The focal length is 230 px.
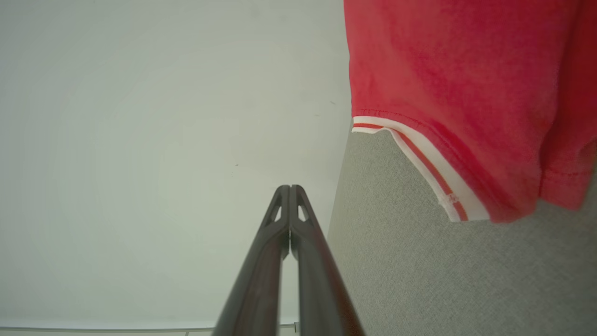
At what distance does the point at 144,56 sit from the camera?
470 millimetres

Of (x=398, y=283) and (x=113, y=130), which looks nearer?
(x=398, y=283)

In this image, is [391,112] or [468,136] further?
[391,112]

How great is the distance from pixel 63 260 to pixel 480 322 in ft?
3.404

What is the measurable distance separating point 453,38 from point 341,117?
46.6cm

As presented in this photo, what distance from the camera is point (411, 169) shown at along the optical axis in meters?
0.209

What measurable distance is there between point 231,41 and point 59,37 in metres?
0.344

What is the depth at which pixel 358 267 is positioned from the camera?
12.73 inches

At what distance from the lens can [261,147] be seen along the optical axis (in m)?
0.605

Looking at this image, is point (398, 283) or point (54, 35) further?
point (54, 35)

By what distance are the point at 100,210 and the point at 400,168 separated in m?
0.832

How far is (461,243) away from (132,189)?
762mm

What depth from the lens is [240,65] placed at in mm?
495

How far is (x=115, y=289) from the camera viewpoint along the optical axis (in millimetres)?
799

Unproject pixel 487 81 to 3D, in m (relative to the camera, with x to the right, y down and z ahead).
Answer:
(0.084, -0.038, 0.098)

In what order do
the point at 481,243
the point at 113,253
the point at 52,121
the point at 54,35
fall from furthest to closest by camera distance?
1. the point at 113,253
2. the point at 52,121
3. the point at 54,35
4. the point at 481,243

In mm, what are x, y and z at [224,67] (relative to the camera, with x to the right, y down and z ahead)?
(-160, -217, 497)

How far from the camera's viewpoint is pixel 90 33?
0.434 m

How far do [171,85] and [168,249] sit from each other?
1.849 ft

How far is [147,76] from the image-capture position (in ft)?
1.617

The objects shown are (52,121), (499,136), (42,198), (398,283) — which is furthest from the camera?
(42,198)

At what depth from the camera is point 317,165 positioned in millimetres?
641

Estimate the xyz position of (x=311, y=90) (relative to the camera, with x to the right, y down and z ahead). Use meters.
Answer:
(0.032, -0.178, 0.531)
